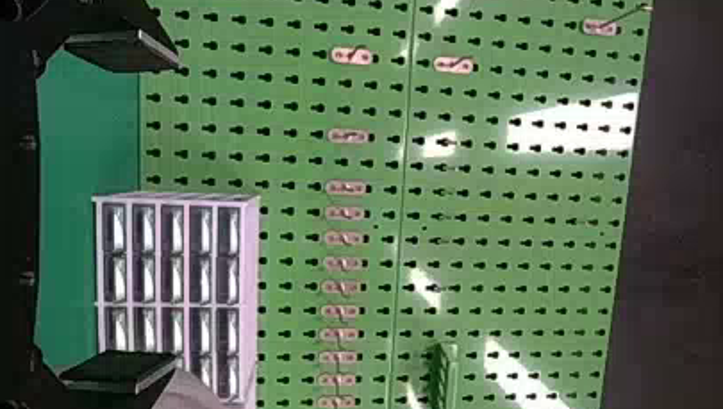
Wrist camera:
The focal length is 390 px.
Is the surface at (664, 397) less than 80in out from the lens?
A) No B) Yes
B) Yes
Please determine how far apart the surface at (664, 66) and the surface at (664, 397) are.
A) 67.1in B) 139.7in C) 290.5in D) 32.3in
D) 32.3in
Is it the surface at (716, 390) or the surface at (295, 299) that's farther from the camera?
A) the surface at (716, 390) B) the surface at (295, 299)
A) the surface at (716, 390)
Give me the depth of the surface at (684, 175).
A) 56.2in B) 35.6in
B) 35.6in
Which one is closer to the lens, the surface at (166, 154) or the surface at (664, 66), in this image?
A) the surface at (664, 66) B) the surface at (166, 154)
B) the surface at (166, 154)
